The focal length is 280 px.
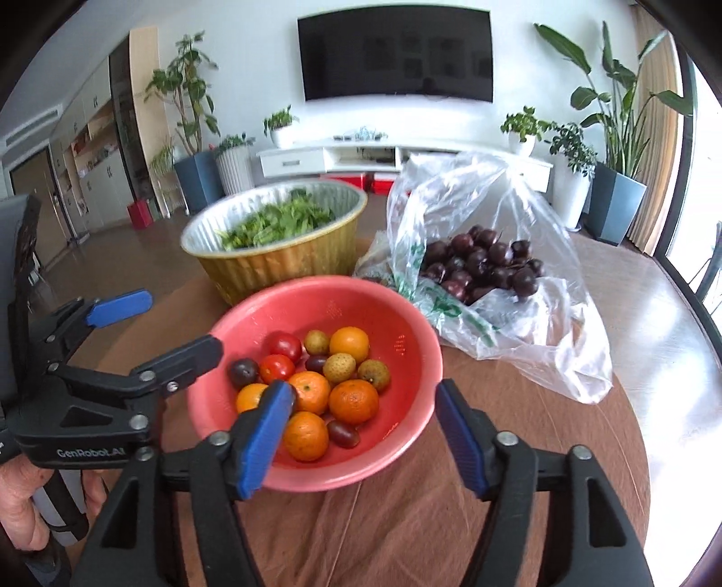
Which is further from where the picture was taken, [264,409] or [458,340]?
[458,340]

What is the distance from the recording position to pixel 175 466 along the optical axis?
0.061m

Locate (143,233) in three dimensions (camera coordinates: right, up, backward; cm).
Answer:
(-215.9, 78.9, -201.6)

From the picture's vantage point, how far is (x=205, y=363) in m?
0.122

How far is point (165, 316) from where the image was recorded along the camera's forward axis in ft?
1.090

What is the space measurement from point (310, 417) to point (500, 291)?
0.216m

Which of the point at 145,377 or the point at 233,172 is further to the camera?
the point at 233,172

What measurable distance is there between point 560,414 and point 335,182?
1.378 ft

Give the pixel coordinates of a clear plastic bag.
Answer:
(533, 325)

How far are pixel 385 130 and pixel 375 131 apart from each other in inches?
2.92

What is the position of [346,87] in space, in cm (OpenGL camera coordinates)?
(-11.4, 161.1, -148.4)

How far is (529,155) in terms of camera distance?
4.496ft

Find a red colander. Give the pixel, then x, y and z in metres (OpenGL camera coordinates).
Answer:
[406, 434], at (0.026, -0.071, -0.151)

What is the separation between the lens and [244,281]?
27.2 cm

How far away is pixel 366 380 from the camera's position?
221 mm

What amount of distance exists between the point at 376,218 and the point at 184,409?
1.520m

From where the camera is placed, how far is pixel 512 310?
244mm

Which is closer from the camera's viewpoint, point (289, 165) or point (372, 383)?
point (372, 383)

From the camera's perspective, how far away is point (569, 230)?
1463 millimetres
